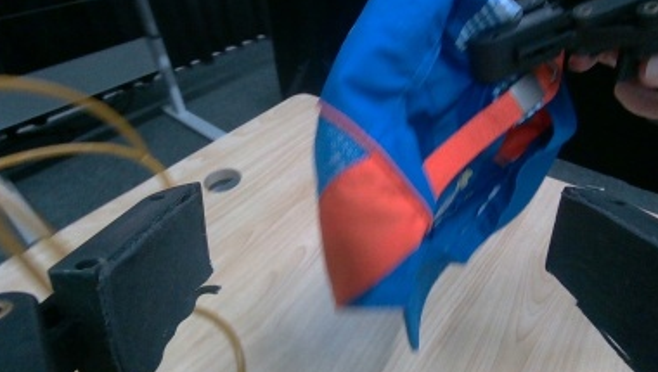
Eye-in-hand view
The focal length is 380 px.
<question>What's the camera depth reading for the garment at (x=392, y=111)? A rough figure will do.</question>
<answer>13 centimetres</answer>
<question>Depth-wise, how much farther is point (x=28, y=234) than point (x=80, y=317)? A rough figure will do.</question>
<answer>114 centimetres</answer>
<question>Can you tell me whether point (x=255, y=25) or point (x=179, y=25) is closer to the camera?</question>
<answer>point (x=179, y=25)</answer>
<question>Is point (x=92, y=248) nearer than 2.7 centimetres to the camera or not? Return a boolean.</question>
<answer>false</answer>
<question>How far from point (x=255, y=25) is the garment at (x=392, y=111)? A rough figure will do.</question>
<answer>264 centimetres</answer>
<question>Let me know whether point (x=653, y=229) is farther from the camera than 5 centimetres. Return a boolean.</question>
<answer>true</answer>
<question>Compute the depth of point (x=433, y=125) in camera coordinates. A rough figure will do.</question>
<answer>18 centimetres</answer>
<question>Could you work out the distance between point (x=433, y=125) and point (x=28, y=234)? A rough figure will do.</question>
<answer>143 centimetres</answer>
